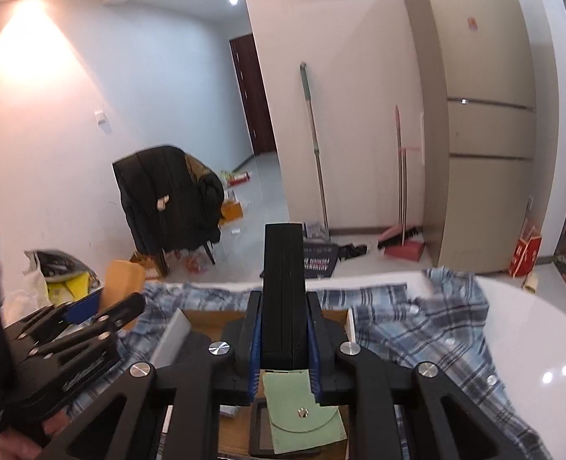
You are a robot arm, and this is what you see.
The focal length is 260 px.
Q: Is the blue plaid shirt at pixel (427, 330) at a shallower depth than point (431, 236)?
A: yes
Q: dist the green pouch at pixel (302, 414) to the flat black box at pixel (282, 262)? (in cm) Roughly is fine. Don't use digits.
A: nineteen centimetres
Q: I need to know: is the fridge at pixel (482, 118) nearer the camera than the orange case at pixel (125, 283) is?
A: no
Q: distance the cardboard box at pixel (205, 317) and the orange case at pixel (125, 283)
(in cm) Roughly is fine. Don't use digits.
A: seventeen centimetres
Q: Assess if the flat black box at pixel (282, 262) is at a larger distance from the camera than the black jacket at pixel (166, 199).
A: no
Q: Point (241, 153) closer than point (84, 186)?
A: no
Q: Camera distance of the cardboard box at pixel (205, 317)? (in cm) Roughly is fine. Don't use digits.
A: thirty-four centimetres
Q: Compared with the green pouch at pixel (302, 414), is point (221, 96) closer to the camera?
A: no
